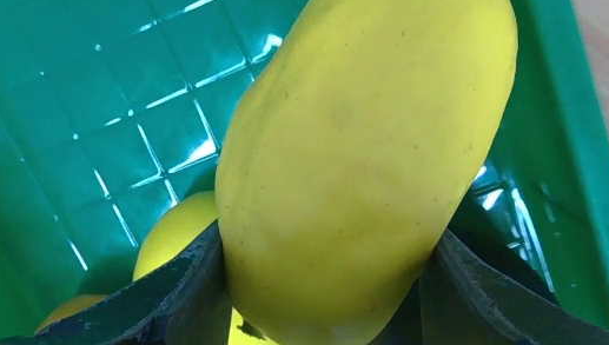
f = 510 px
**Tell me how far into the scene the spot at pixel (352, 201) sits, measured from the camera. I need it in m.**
0.107 m

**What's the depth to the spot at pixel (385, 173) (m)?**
0.106 m

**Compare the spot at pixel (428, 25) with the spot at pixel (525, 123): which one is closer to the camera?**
the spot at pixel (428, 25)

